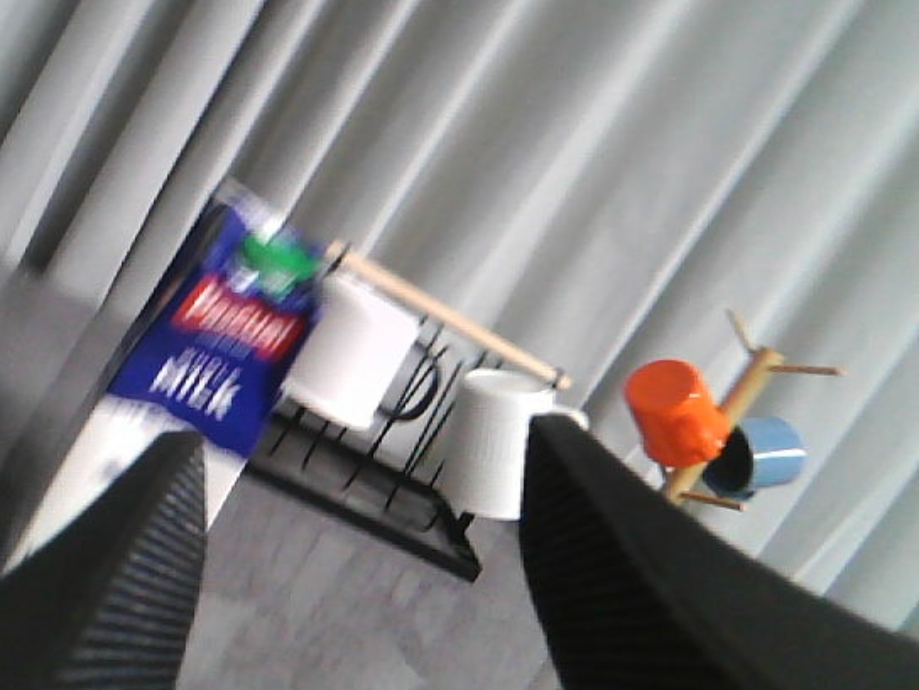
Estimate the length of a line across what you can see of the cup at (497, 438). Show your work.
Actual size ≈ 11.8 cm
Endpoints: (450, 502), (539, 384)
Size in the image = sqrt((539 - 450)^2 + (502 - 384)^2) = 148 px
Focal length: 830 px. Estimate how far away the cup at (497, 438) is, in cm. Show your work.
Depth = focal length * actual size / size in the image = 830 * 11.8 / 148 = 66.2 cm
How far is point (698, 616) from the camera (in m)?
0.071
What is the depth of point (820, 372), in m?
0.849
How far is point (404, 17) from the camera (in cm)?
77.8
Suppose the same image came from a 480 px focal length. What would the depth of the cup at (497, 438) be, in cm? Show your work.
Depth = focal length * actual size / size in the image = 480 * 11.8 / 148 = 38.3 cm
